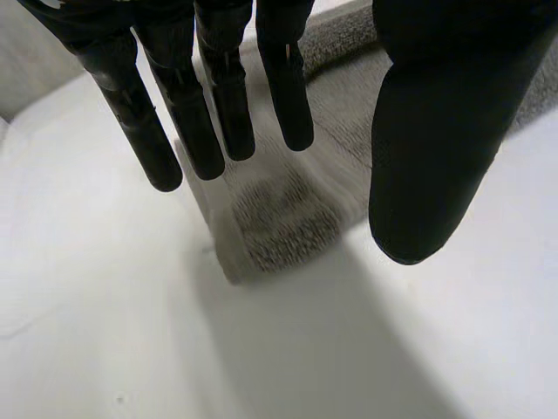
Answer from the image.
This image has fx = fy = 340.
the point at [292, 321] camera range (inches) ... 6.9
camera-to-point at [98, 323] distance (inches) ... 8.6
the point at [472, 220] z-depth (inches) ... 7.0
